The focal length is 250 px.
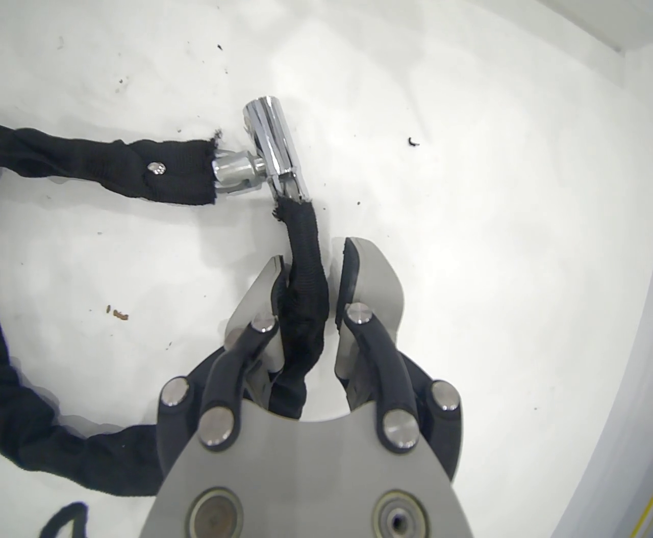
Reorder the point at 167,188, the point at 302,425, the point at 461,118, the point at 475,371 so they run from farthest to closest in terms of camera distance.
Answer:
the point at 475,371, the point at 461,118, the point at 167,188, the point at 302,425

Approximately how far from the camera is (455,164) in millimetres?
142

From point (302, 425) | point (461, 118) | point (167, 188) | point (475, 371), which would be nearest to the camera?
point (302, 425)

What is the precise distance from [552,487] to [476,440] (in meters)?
0.123

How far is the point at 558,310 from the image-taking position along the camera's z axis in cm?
16.6

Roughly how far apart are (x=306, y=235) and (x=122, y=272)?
0.096 metres

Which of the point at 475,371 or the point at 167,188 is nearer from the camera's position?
the point at 167,188

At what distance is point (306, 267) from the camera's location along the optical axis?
11.0 cm

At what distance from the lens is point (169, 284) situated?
0.128 m

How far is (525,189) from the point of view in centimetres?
15.1

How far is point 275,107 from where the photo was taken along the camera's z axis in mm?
111

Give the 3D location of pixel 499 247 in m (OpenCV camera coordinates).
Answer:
(0.121, -0.010, 0.153)

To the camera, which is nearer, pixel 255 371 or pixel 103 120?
pixel 255 371

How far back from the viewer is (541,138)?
149mm

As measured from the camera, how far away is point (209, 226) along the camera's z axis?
0.127 meters

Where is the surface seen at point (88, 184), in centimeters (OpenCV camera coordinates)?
(-11.0, -3.9, 11.7)

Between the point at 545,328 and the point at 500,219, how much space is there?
0.298 feet

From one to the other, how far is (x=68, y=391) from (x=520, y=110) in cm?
31.6

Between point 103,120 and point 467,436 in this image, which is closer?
point 103,120

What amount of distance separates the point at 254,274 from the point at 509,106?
189 mm

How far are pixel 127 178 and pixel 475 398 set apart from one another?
0.243m

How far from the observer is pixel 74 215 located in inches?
4.63

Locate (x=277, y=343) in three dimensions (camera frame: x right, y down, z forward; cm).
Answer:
(-1.3, 2.8, 8.7)
